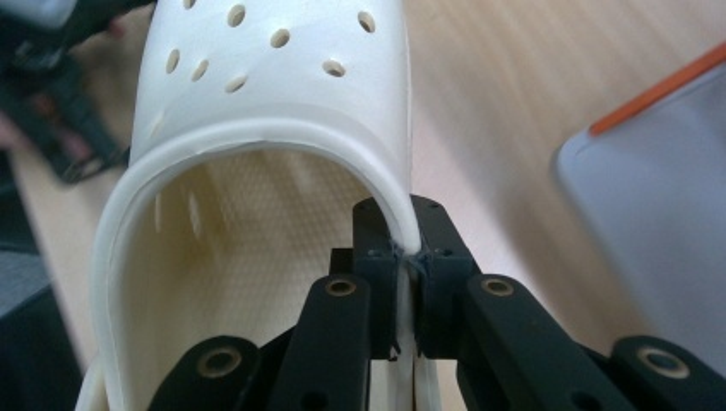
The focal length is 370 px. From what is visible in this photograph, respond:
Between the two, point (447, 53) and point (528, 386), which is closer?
point (528, 386)

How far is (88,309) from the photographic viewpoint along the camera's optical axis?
0.233m

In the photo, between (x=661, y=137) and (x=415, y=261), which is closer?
(x=415, y=261)

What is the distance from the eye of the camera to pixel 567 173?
0.764 ft

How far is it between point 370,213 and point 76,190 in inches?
9.92

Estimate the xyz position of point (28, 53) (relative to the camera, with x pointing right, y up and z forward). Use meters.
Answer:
(-0.163, 0.074, 0.181)

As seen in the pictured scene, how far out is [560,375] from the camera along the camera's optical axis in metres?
0.051

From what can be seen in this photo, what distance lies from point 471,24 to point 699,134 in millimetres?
162

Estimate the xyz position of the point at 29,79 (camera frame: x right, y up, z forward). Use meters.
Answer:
(-0.165, 0.062, 0.184)

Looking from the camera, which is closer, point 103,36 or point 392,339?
point 392,339

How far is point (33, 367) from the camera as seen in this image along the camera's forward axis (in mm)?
304

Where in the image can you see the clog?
(264, 95)

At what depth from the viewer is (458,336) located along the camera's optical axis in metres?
0.079

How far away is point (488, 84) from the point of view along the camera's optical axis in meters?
0.255

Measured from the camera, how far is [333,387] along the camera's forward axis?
1.98 inches

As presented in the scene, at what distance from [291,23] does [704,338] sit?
0.268 metres

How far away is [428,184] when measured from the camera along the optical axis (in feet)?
0.792

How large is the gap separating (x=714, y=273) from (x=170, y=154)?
0.938 feet
